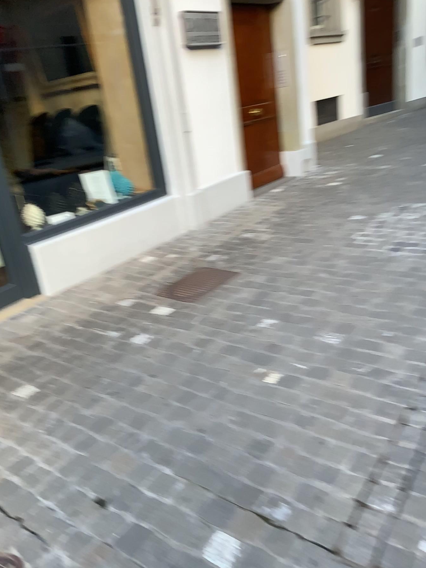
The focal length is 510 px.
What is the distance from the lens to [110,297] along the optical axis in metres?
3.39

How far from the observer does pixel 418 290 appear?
2.92 m

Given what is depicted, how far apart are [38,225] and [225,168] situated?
79.7 inches

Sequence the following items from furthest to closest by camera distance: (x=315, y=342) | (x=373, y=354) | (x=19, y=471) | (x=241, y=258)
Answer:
(x=241, y=258) > (x=315, y=342) > (x=373, y=354) > (x=19, y=471)

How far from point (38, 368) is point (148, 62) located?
265 cm

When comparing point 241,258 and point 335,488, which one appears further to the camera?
point 241,258

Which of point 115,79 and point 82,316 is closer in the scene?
point 82,316

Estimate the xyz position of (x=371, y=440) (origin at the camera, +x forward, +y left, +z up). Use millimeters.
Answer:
(1847, -572, -566)

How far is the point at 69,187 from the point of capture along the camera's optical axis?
4.36m

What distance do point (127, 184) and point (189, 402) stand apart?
9.25 feet

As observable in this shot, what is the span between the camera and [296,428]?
6.42 feet

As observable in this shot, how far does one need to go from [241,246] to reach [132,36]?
6.22 feet

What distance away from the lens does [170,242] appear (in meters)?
4.35

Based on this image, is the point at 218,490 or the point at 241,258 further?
the point at 241,258

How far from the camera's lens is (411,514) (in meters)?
1.53

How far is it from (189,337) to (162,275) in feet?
3.22

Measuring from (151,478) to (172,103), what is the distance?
129 inches

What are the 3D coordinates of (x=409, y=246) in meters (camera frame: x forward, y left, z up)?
(3.54, -1.37, 0.26)

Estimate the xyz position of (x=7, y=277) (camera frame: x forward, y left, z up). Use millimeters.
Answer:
(3396, 1370, 41)

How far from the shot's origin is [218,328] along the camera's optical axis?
282cm

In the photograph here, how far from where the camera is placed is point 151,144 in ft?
14.2

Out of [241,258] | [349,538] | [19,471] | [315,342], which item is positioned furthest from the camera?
[241,258]

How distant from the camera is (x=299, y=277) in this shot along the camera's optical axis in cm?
329
